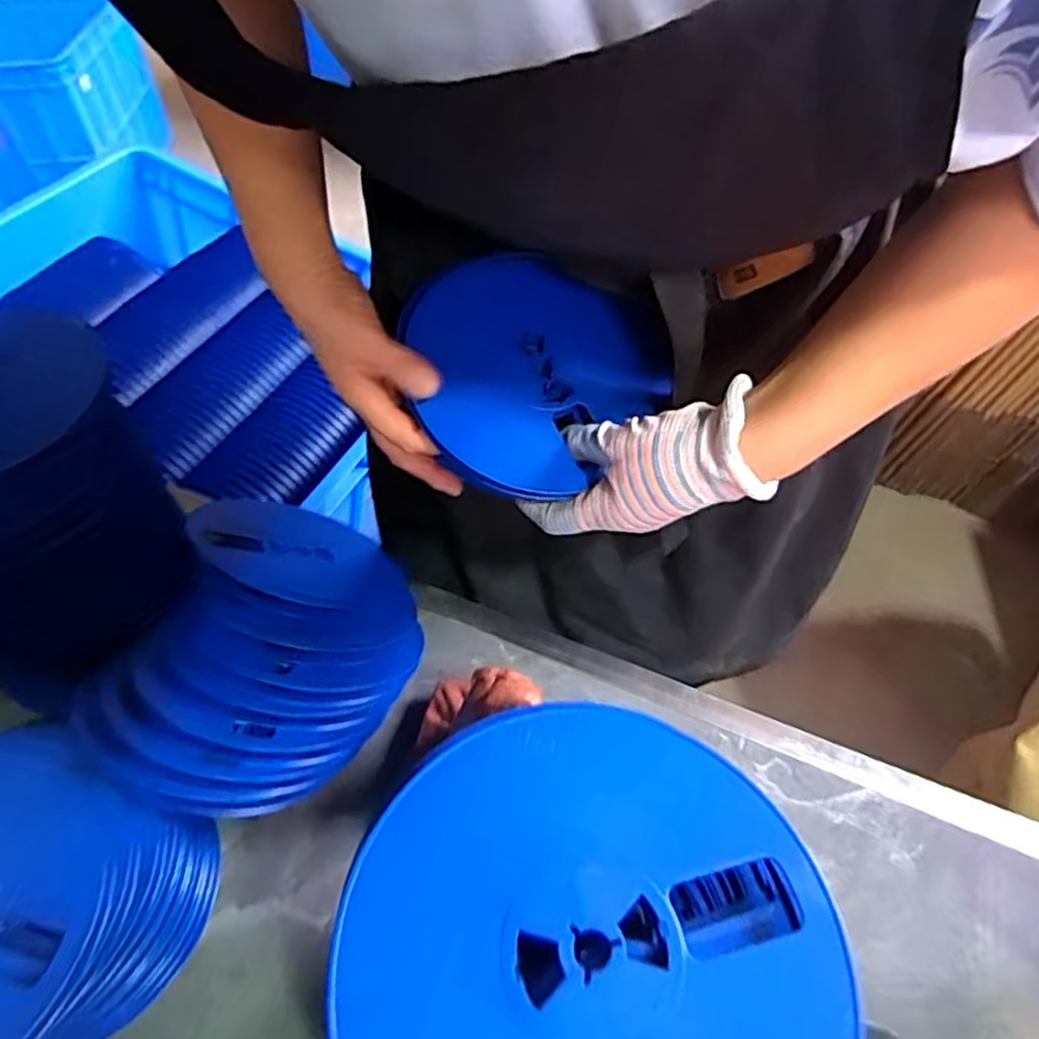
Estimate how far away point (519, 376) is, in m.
0.454
